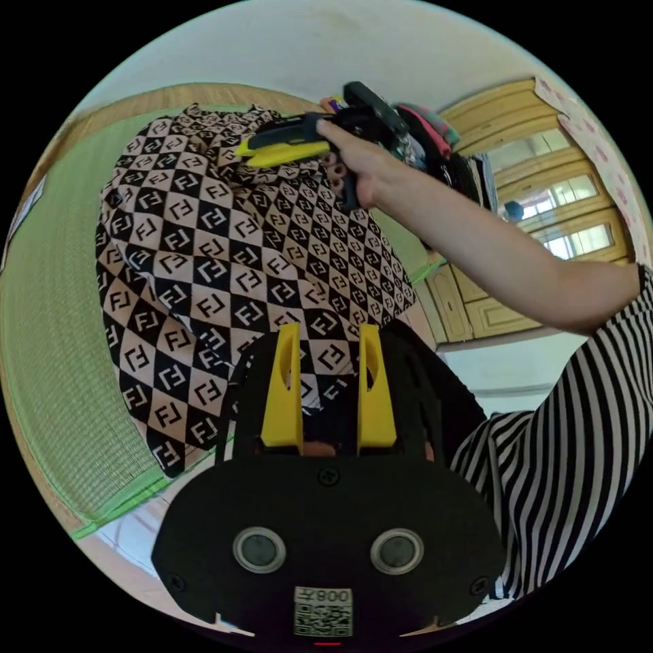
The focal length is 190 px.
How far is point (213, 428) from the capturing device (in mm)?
149

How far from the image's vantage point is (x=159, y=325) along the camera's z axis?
13.6 centimetres

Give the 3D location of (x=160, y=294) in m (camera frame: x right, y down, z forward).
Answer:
(-0.149, -0.033, 0.125)

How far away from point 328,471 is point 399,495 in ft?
0.073

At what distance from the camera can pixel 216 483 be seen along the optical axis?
4.1 centimetres

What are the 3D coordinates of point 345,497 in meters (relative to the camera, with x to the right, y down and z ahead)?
(0.004, 0.046, 0.041)

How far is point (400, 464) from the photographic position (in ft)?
0.159

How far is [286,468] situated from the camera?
0.048m

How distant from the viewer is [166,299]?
0.423ft

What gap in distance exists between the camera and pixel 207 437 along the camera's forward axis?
14.2cm

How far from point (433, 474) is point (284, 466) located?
1.82 inches

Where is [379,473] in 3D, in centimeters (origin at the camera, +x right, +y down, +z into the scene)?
(1.4, 4.2, 4.7)

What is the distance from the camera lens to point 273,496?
1.60 inches

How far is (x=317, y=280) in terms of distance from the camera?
0.826ft
